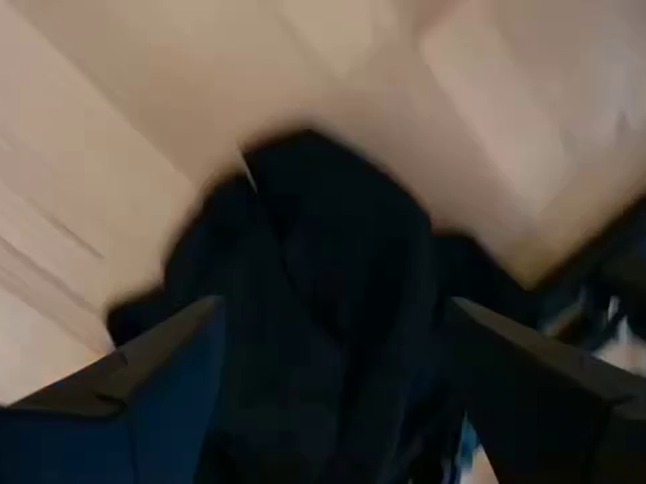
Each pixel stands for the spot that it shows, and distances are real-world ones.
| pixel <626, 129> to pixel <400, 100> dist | 16.3 cm |
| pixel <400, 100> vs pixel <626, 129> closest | pixel <400, 100> |
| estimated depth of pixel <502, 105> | 27.0 cm |
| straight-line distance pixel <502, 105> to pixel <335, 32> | 11.3 cm |
